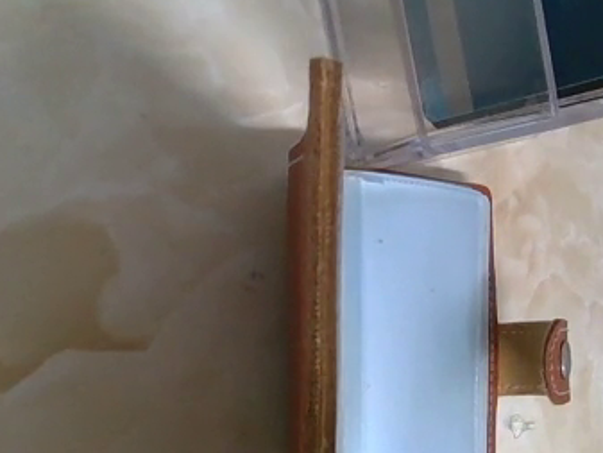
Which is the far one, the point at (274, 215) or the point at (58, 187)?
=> point at (274, 215)
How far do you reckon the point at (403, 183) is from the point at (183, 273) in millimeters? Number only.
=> 54
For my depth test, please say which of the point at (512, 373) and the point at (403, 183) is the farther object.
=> point at (512, 373)
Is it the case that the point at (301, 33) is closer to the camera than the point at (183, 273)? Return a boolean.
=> False
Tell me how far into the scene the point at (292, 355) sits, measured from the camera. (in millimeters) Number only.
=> 156
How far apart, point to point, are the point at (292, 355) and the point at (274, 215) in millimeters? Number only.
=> 31
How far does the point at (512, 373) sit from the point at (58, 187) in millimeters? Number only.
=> 127
